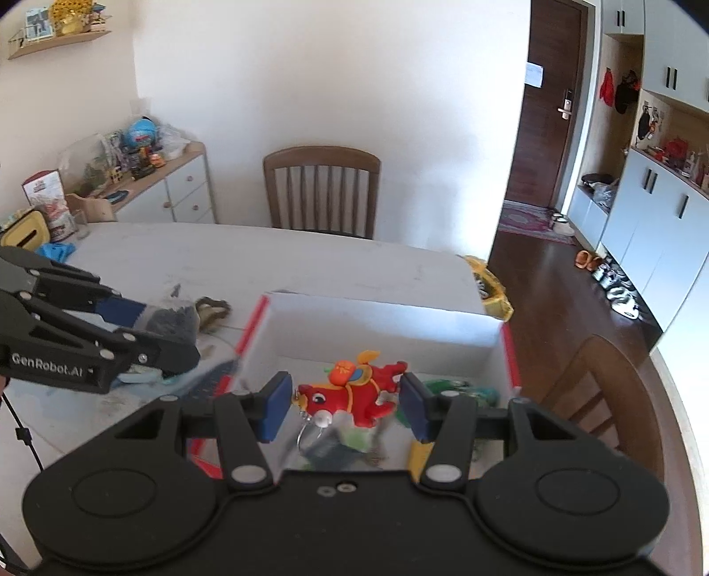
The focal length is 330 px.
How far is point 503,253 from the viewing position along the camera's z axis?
2110 mm

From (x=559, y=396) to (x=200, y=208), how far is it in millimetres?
1454

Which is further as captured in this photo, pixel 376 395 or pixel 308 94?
pixel 308 94

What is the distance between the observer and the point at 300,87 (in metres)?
1.050

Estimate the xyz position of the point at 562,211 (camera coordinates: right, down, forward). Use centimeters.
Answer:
(197.1, -83.6, 248.6)

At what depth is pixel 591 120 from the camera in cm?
186.5

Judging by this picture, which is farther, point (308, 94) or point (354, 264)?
point (308, 94)

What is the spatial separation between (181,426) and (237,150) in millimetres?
1419

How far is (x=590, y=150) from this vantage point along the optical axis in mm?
2038

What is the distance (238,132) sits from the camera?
1.194 metres

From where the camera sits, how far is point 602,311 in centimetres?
165.7

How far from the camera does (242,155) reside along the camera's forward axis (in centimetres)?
126.0

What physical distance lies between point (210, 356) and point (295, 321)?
150 mm

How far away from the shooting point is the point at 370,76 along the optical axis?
99.3 centimetres

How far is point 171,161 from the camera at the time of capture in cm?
113.7

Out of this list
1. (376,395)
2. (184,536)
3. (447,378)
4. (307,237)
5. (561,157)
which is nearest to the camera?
(184,536)

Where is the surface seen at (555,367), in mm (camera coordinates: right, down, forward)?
(1013, 318, 1354)

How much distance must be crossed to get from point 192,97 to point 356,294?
4.010ft

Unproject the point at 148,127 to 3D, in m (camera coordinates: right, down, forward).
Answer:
(-0.869, -0.766, 1.100)

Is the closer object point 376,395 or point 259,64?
point 376,395

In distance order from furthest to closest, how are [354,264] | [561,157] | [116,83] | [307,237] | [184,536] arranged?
[561,157]
[116,83]
[307,237]
[354,264]
[184,536]

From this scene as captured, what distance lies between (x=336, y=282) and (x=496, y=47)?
106.6cm

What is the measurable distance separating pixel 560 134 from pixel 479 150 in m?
1.959
